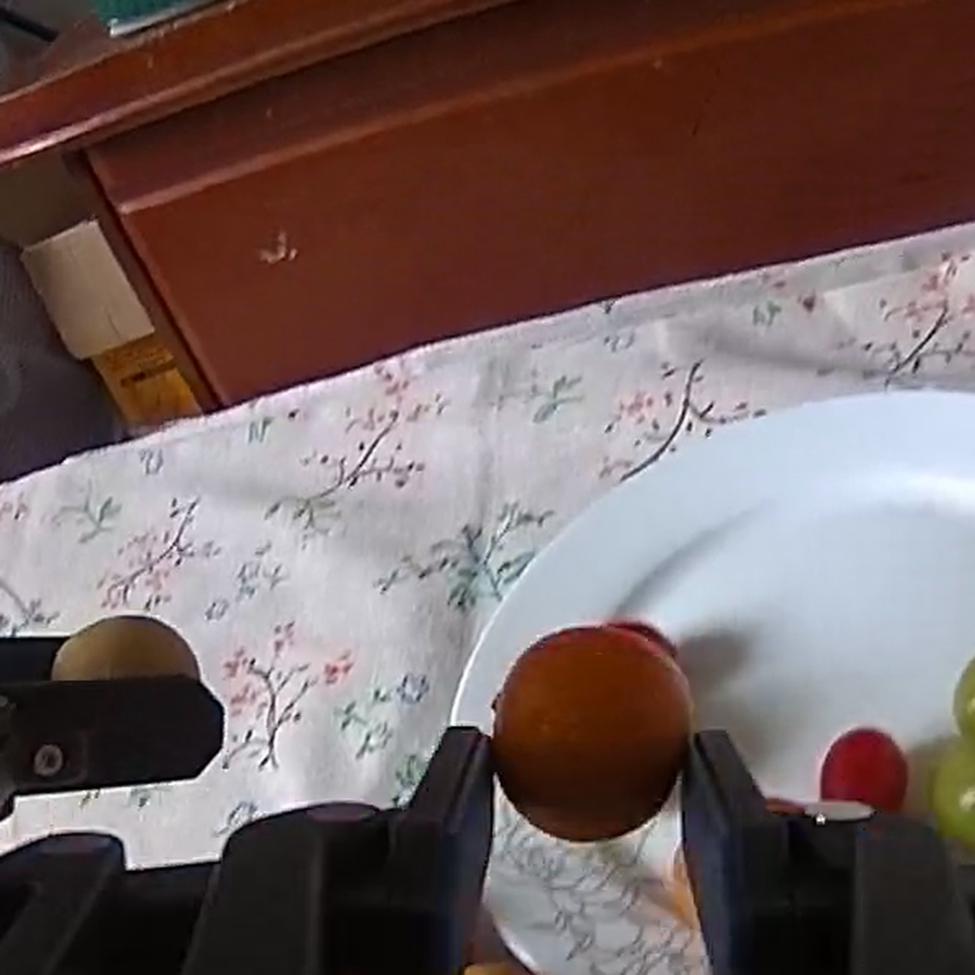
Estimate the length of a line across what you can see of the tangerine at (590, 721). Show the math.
Actual size ≈ 2.6 cm
Edge pixels: (577, 626), (607, 840)
Apparent size = √((607 - 577)² + (840 - 626)²) = 216 px
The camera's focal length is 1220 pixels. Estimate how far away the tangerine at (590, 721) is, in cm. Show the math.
Depth = focal length · actual size / apparent size = 1220 · 2.6 / 216 = 14.7 cm
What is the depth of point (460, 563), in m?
0.387
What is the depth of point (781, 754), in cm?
28.9
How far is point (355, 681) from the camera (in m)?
0.358
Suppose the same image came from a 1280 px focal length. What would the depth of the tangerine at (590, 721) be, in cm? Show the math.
Depth = focal length · actual size / apparent size = 1280 · 2.6 / 216 = 15.4 cm
